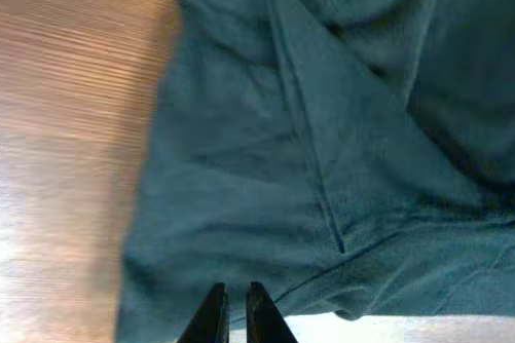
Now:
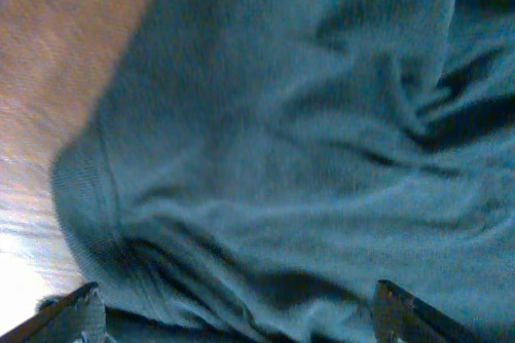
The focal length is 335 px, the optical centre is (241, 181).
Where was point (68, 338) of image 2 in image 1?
on the gripper
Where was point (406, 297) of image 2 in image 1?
on the gripper
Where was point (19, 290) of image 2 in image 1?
out of view
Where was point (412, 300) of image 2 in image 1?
on the gripper
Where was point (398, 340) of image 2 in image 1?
on the gripper
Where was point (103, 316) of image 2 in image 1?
on the gripper
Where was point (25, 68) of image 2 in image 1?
out of view
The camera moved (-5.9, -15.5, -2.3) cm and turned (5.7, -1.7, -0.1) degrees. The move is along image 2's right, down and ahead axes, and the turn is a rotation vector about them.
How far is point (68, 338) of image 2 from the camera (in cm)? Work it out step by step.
In image 1: it moves with the camera, so can't triangulate
Depth by eye ≈ 7.6 cm
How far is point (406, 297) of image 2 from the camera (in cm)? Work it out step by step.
In image 1: it moves with the camera, so can't triangulate
Depth by eye ≈ 8.0 cm
